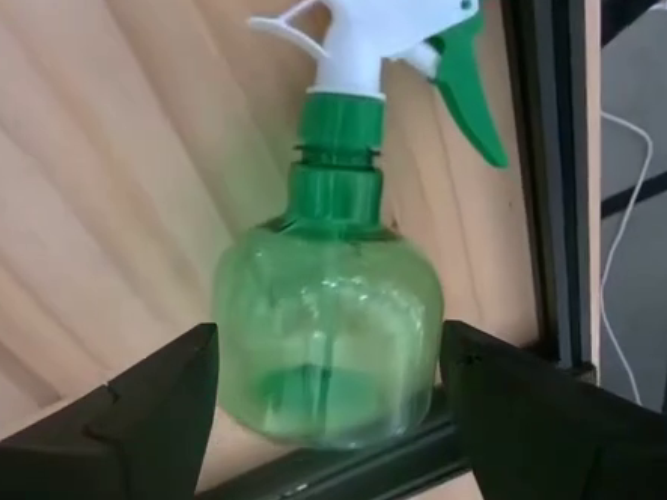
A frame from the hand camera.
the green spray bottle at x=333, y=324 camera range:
160 millimetres.
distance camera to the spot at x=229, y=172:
195 millimetres.
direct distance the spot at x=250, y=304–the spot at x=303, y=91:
84 millimetres.
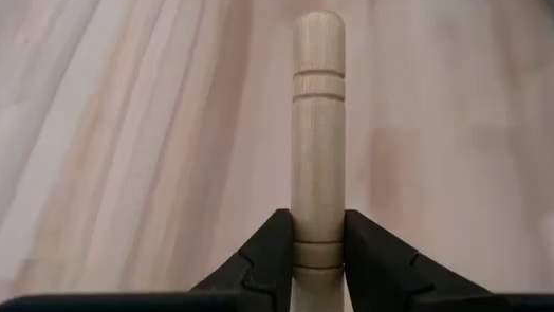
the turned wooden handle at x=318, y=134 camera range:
98 millimetres.
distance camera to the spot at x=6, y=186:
240 millimetres.
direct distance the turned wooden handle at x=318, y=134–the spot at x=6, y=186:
247 millimetres.
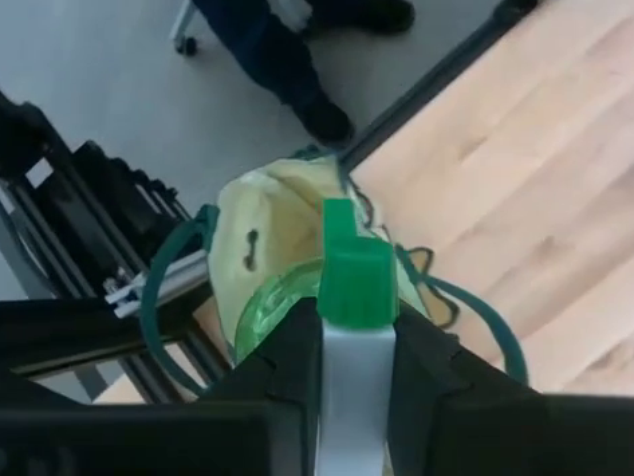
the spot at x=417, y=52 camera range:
1227 millimetres.
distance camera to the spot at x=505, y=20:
381 millimetres.
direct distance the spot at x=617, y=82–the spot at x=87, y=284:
493 millimetres.
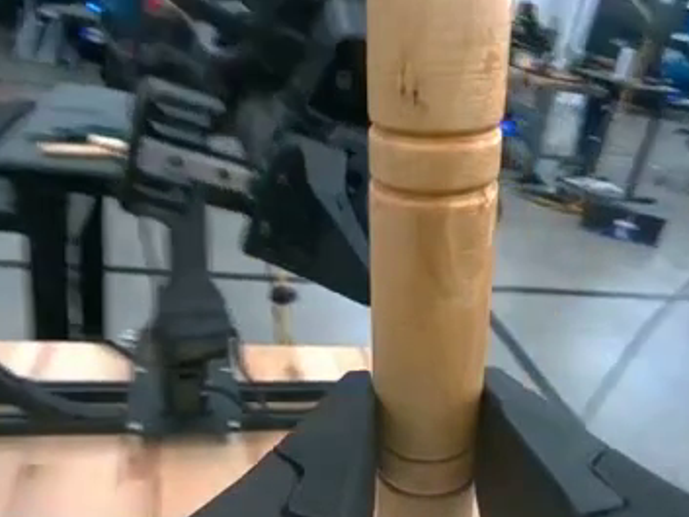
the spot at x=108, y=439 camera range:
692 millimetres.
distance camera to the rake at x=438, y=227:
81 millimetres.
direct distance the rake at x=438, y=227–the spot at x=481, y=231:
7 millimetres.
